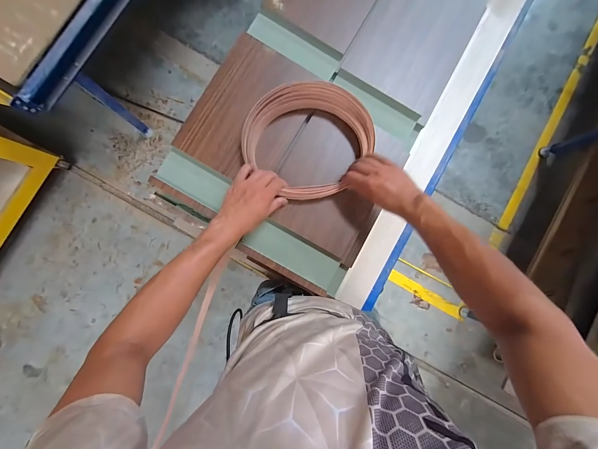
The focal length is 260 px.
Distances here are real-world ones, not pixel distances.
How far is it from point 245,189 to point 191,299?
20.7 cm

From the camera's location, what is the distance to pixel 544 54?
4.708 feet

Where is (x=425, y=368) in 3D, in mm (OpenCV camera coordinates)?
(663, 749, 1334)

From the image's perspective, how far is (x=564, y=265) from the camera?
1147 millimetres

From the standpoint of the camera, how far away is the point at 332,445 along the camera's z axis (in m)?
0.193

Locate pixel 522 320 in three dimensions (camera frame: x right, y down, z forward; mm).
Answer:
(241, 104, 276)

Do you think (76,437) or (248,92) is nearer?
(76,437)

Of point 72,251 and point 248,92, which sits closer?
point 248,92

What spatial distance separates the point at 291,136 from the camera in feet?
1.852

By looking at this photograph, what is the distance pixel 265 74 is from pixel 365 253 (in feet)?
1.806

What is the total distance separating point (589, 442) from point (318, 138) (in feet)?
1.788

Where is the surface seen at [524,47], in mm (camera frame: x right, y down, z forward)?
(1285, -1006, 1454)

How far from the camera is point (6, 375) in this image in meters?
1.196

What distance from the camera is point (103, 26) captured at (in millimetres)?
880

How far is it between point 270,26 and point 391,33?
10.85 inches

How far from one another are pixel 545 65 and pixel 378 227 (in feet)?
5.181

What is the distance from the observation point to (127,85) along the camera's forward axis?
1355 millimetres

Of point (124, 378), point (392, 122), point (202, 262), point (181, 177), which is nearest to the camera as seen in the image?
point (124, 378)

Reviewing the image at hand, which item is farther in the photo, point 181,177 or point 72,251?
point 72,251

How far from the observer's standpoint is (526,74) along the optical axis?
144.6 centimetres

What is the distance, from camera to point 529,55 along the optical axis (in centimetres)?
144.0

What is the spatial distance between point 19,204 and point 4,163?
0.182 meters

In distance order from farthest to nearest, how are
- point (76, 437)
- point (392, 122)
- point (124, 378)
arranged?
point (392, 122), point (124, 378), point (76, 437)
